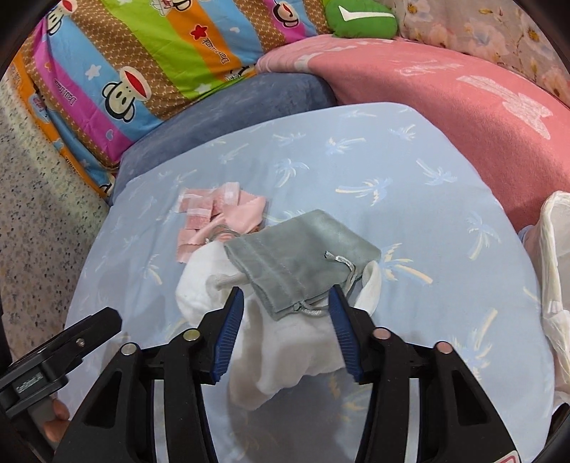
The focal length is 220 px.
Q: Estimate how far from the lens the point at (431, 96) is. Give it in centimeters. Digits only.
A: 25.4
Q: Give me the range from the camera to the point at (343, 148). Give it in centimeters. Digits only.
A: 24.6
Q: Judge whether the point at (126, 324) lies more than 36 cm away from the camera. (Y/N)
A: N
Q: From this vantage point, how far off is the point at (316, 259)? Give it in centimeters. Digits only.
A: 14.9
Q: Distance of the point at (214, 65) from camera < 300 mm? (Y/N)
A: N
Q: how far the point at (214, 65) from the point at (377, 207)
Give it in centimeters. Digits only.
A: 86.3
